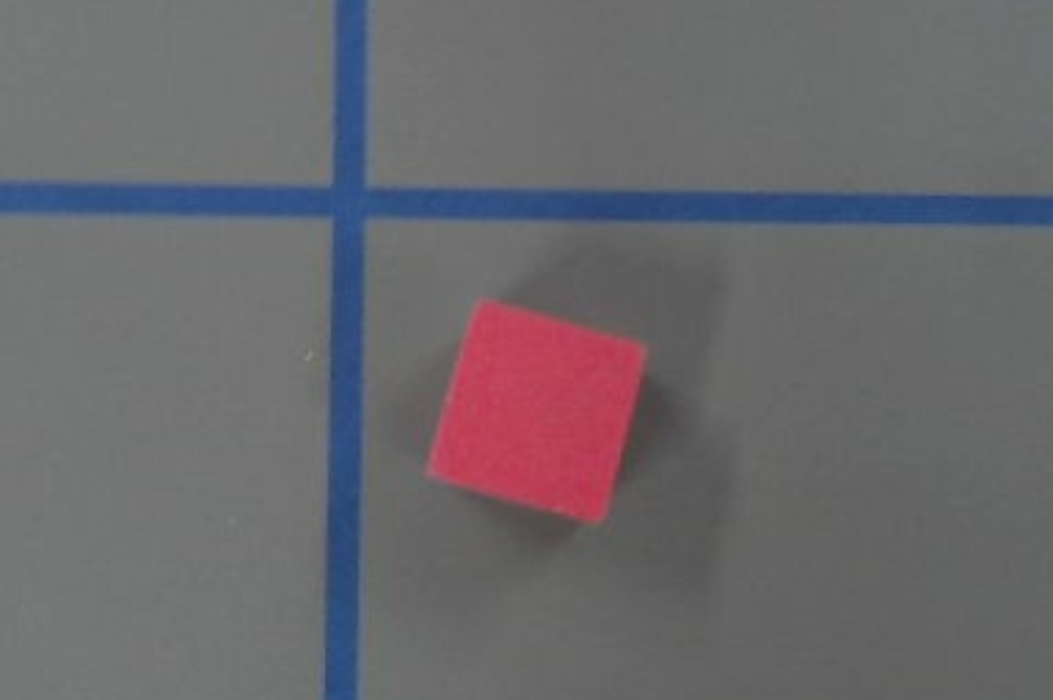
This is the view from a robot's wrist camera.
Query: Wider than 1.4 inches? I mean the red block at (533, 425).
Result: yes
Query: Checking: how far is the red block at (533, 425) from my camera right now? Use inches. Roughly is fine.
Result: 13
